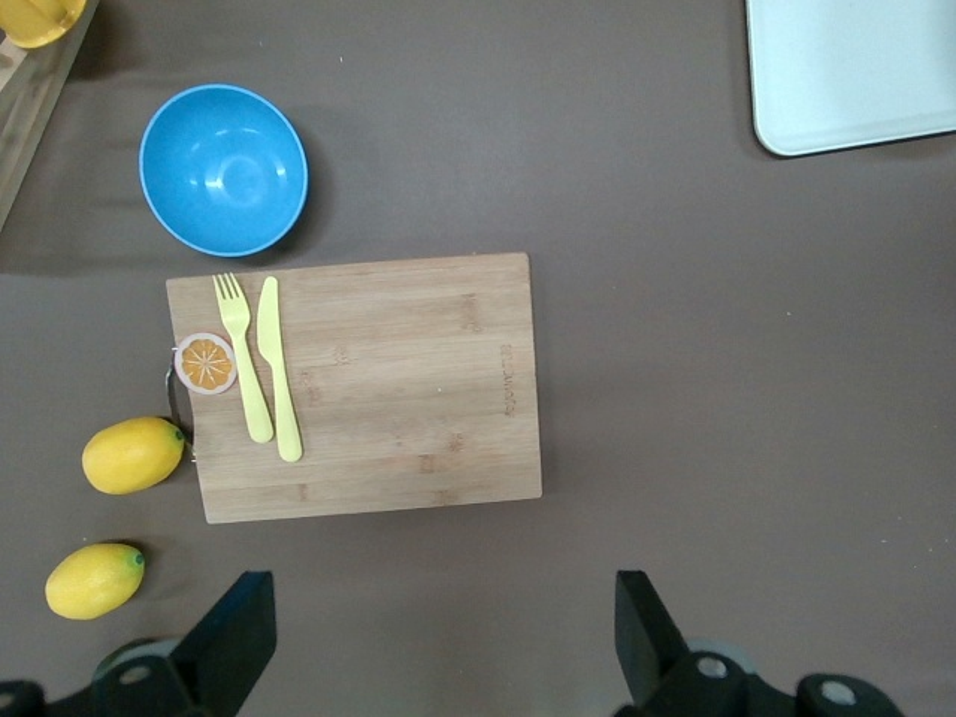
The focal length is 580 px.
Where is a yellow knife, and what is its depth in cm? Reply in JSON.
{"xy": [266, 321], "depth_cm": 52.4}
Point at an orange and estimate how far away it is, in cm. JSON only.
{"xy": [203, 362], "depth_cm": 52.8}
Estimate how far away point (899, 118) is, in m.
0.530
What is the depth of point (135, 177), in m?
0.514
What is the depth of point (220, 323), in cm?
52.4
